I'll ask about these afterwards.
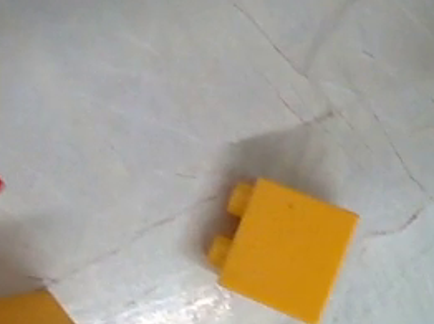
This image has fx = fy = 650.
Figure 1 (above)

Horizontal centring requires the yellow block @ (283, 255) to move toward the left.
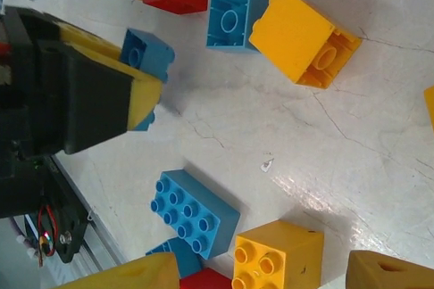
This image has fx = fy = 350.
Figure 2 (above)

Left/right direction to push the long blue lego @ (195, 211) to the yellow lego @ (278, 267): right.
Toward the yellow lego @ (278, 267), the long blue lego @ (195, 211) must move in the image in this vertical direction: down.
